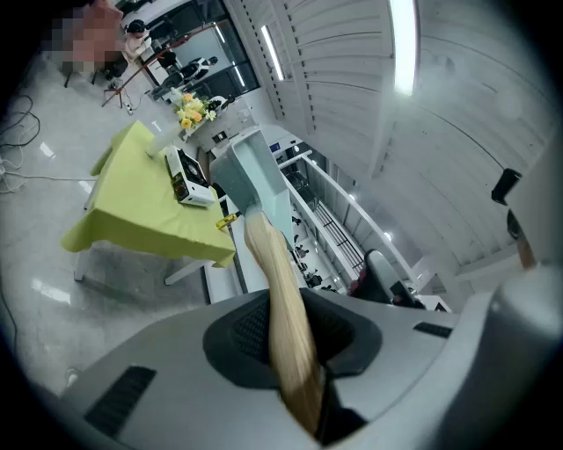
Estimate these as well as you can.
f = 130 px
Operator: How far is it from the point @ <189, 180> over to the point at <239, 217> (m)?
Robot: 1.23 metres
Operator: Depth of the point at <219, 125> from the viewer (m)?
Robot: Maybe 3.00 metres.
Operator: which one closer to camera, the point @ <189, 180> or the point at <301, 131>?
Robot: The point @ <189, 180>, it seems.
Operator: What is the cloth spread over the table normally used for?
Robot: It is used to cover and protect a table or make it look nicer.
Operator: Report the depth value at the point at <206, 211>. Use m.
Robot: Somewhere near 0.76 metres.
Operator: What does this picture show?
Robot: A wrist or gripper camera view shows a gripper holding something with a wooden handle and a pale blue-grey, open box-like end, near a table with a yellow-green cloth in a large indoor room.
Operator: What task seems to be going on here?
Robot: Holding a wooden-handled tool with a gripper
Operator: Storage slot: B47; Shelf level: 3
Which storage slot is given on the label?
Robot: The storage slot given is B47.
